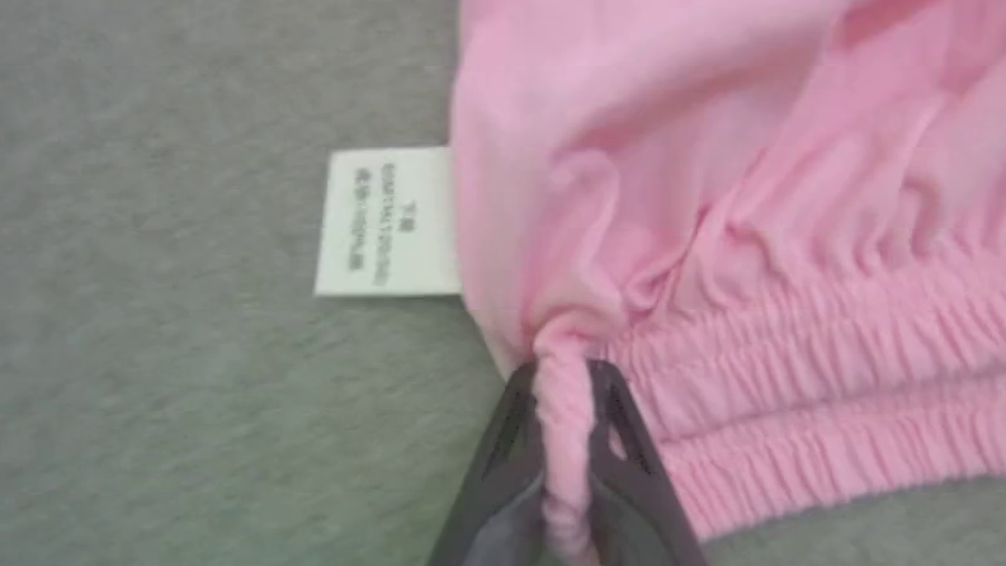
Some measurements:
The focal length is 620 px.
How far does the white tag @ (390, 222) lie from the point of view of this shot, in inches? 4.1 in.
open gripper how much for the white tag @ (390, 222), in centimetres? 2.2 cm.
